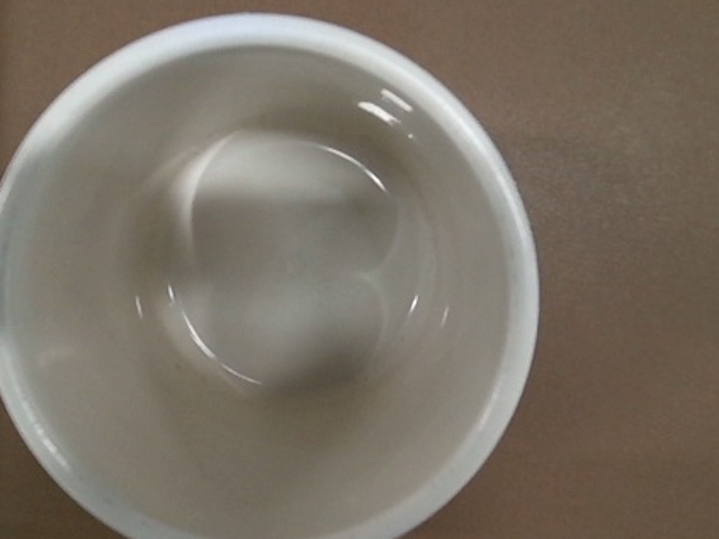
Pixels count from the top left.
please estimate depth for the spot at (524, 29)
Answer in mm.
192
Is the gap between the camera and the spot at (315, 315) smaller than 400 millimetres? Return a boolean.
true
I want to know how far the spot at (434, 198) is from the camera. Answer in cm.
16.9
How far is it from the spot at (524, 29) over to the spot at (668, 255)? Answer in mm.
79
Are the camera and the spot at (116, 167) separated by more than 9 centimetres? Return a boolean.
true
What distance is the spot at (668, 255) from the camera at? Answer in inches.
7.8
